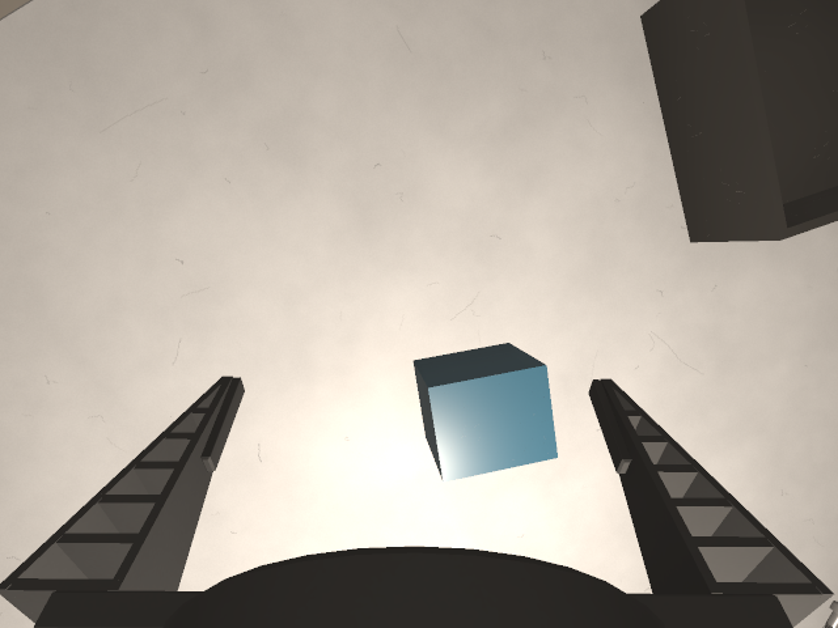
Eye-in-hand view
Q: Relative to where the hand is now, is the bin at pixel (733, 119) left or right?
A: I'd say right.
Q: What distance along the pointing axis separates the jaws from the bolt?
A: Estimated 0.041 metres.
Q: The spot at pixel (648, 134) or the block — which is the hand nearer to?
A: The answer is the block.
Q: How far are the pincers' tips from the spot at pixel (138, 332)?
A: Close to 0.189 metres.
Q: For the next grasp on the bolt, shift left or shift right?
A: The bolt? right.
